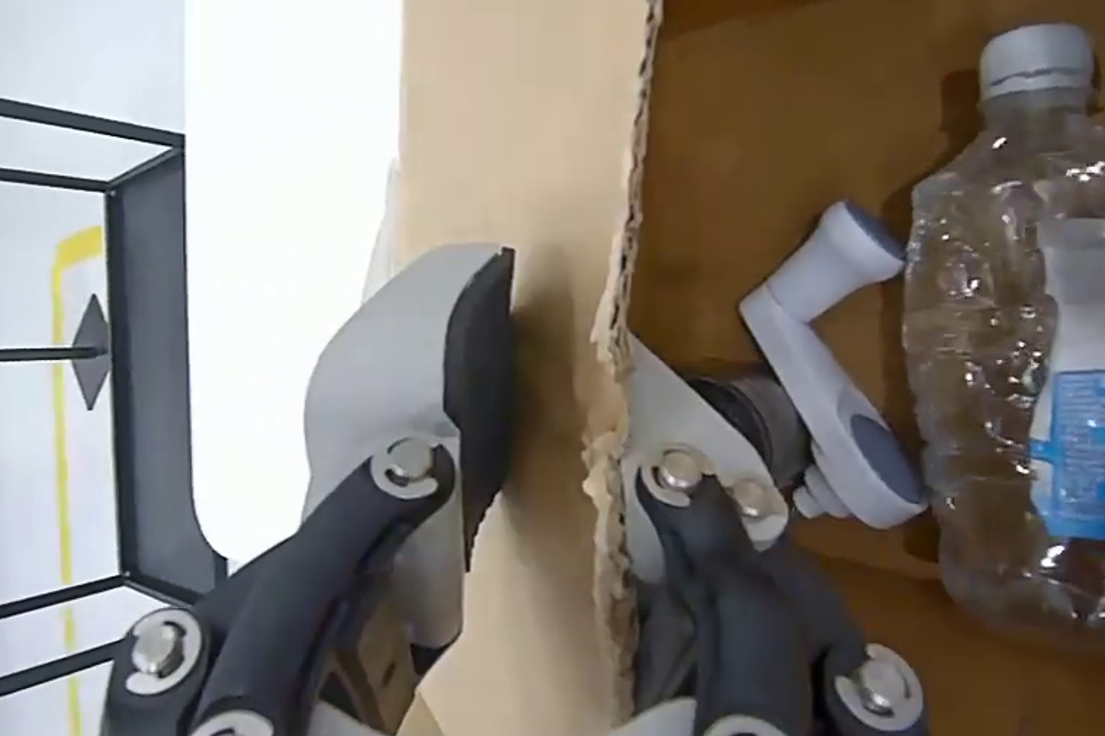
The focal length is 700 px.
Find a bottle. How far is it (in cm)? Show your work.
Position in the image: (1053, 296)
Edge pixels: (1036, 26), (1079, 645)
Apparent size = √((1079 - 1036)² + (645 - 26)²) = 620 px
Real size ≈ 17.7 cm
Distance = focal length × real size / apparent size = 700 × 17.7 / 620 = 20.0 cm
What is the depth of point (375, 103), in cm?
44.9
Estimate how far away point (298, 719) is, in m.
0.062
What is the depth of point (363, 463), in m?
0.089
